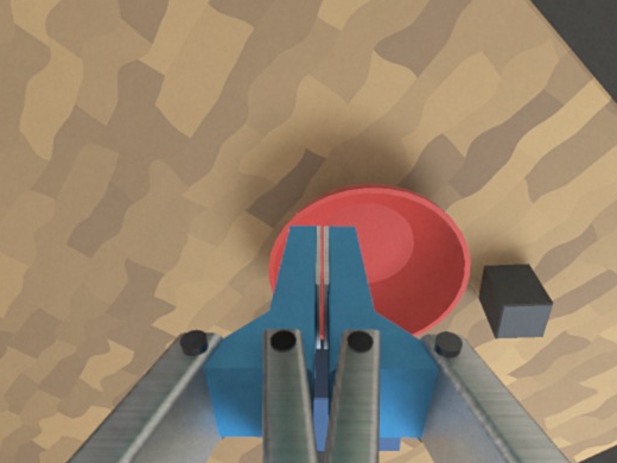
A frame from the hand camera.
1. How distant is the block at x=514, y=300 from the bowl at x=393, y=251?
7.9 centimetres
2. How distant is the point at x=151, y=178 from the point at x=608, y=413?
42.0 centimetres
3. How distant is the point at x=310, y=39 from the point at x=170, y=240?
15.5 centimetres
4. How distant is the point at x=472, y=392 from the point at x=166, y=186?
23.6 centimetres
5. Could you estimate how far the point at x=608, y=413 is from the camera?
36.5 centimetres
